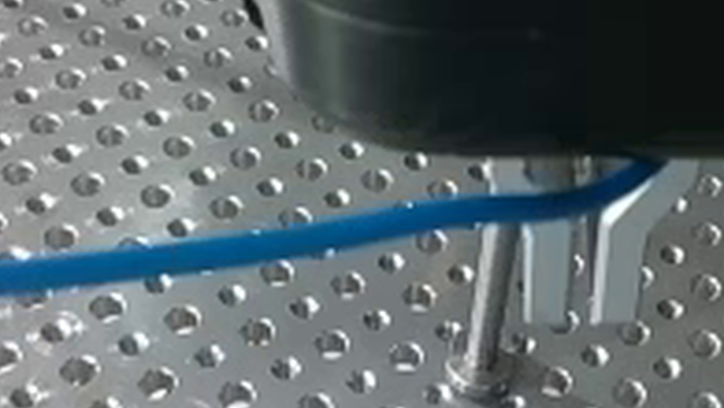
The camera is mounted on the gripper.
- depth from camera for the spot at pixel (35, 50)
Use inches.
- Looks like 14.7 in.
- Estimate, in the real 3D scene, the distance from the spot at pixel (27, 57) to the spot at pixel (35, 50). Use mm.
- About 4 mm, straight-line.
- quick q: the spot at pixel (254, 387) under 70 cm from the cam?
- yes
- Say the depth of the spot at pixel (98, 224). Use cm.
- About 32.8 cm.
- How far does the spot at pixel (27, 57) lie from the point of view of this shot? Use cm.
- Somewhere near 37.1 cm.
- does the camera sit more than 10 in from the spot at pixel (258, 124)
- yes
